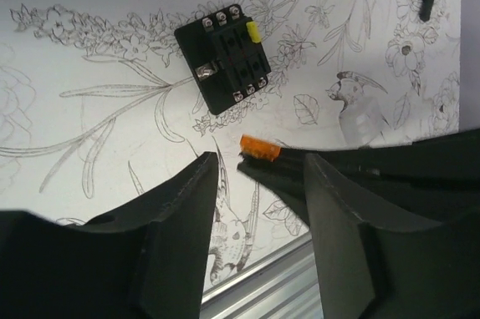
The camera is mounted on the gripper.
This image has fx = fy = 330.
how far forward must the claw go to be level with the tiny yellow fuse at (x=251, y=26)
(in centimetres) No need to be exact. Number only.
17
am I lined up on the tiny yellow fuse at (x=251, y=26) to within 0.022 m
no
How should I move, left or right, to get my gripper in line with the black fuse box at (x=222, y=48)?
left
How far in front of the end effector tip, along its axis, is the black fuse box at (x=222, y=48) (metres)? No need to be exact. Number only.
0.15
